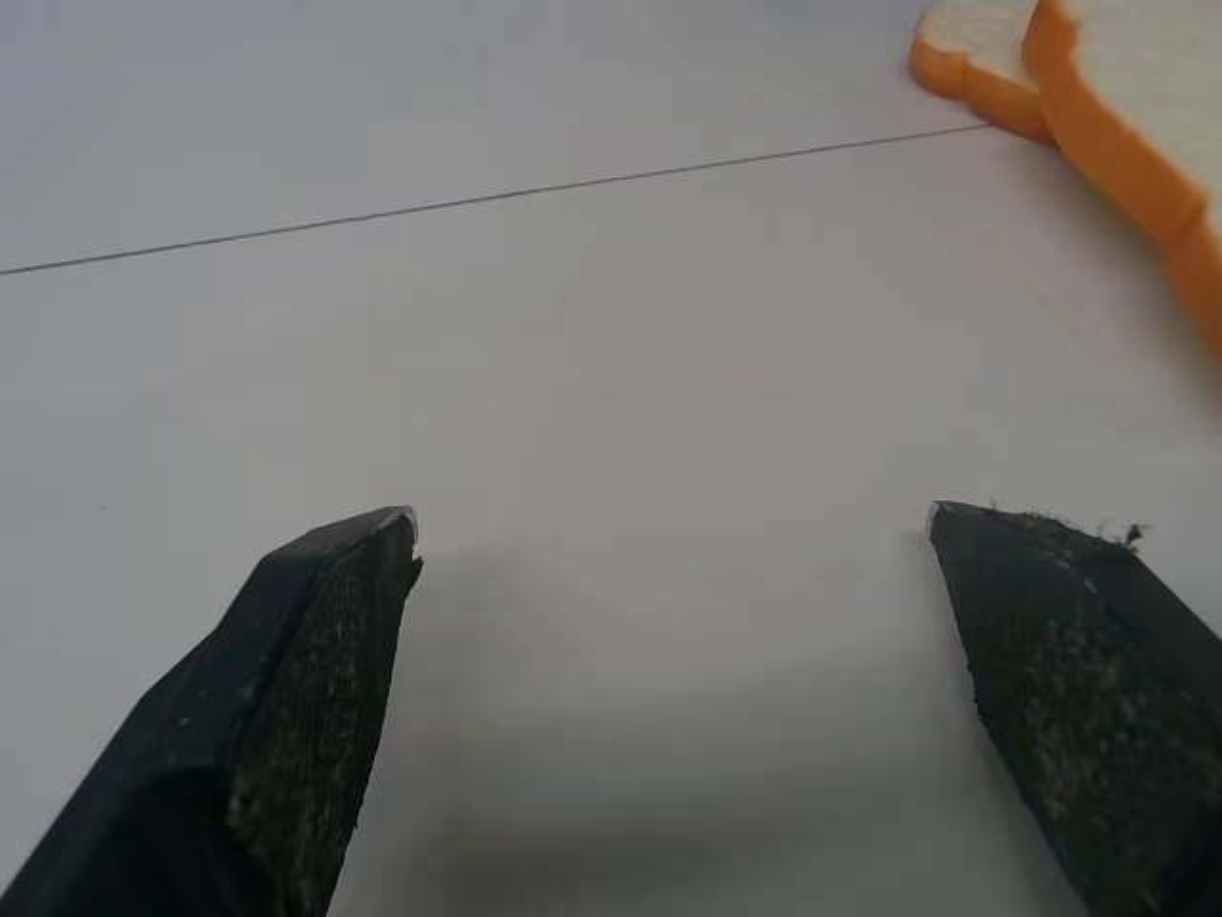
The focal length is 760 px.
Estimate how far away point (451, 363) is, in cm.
14.4
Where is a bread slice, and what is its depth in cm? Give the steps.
Position in the image: (965, 56)
Edge pixels: (913, 71), (1026, 71)
Span in pixels = 1026 - 913 = 113 px
True span ≈ 2.9 cm
Distance = focal length * true span / span in pixels = 760 * 2.9 / 113 = 19.5 cm
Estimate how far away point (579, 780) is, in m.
0.089
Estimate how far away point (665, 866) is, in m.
0.084
